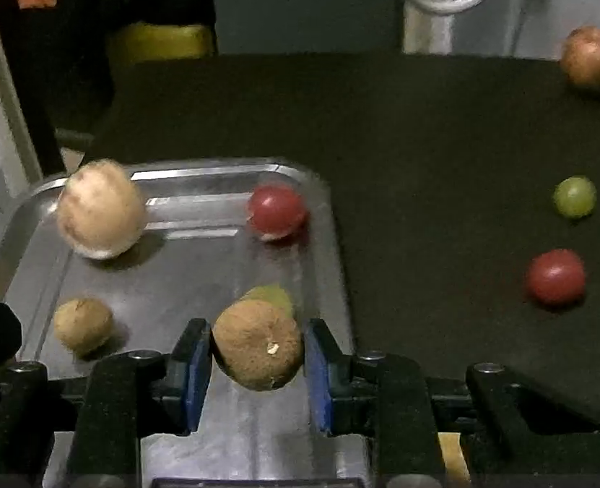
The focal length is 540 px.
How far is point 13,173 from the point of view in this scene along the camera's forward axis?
0.915m

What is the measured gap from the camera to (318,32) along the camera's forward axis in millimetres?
1133

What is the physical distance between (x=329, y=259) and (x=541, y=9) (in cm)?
53.8

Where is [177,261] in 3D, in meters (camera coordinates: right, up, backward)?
(-0.070, -0.010, -0.305)

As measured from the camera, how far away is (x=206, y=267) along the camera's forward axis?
0.301 metres

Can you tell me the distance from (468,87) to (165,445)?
38.6 centimetres

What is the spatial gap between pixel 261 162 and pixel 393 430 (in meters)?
0.284

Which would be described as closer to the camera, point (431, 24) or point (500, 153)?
point (500, 153)

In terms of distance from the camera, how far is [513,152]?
377 mm

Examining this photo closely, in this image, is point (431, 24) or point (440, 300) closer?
point (440, 300)

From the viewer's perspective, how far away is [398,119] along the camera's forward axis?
1.357ft

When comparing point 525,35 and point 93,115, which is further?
point 93,115

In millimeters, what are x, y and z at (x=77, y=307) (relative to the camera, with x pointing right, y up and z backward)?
(-106, -32, -244)

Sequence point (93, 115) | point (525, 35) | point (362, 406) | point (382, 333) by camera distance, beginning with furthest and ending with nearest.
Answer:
point (93, 115) > point (525, 35) > point (382, 333) > point (362, 406)

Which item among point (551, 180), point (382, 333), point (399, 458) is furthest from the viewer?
point (551, 180)

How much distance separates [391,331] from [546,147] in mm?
219

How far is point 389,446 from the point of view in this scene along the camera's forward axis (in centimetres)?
7.0

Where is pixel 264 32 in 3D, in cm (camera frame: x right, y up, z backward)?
(-7.4, 46.7, -113.0)

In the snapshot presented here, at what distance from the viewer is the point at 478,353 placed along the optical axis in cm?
25.3

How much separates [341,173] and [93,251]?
0.559ft

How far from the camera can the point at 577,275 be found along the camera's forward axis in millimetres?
256

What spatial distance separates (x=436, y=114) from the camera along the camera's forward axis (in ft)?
1.375

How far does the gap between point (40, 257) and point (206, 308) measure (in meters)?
0.117
